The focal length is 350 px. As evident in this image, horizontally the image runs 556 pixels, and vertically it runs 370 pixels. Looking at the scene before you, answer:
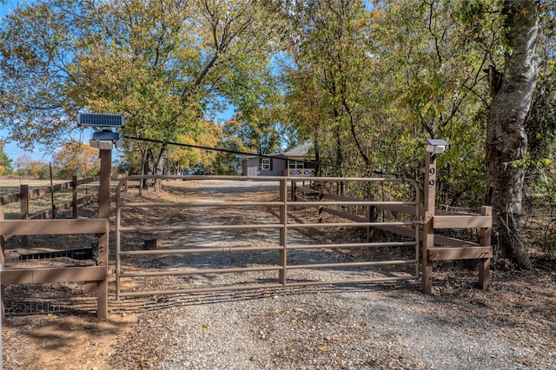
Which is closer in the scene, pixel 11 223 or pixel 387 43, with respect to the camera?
pixel 11 223

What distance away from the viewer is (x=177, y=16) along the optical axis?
44.1 ft

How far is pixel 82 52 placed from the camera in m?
11.6

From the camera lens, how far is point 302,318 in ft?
12.8

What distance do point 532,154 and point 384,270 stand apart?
3.15 m

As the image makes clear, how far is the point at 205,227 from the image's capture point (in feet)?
14.4

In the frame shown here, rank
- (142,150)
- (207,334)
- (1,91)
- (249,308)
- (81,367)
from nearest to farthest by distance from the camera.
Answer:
(81,367)
(207,334)
(249,308)
(1,91)
(142,150)

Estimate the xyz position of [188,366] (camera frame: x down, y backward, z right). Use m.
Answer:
(1.53, -2.93, -0.75)

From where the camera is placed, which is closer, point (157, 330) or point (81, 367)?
point (81, 367)

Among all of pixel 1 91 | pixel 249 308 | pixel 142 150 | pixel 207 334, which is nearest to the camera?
pixel 207 334

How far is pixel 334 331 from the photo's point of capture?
3.58 metres

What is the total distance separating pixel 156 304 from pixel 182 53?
1324cm

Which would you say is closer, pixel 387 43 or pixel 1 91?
pixel 387 43

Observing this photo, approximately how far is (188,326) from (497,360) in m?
2.93

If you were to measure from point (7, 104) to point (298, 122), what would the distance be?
9849mm

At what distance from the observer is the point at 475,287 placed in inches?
193

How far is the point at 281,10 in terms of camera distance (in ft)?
32.3

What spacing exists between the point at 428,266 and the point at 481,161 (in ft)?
9.80

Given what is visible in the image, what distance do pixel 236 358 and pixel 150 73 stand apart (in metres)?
11.8

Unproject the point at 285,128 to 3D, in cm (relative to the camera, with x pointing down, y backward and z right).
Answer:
(-351, -2159, 46)

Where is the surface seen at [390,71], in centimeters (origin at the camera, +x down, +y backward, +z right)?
(-267, -824, 265)

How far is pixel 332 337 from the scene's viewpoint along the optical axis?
11.3 ft

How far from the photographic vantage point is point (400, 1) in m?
8.62
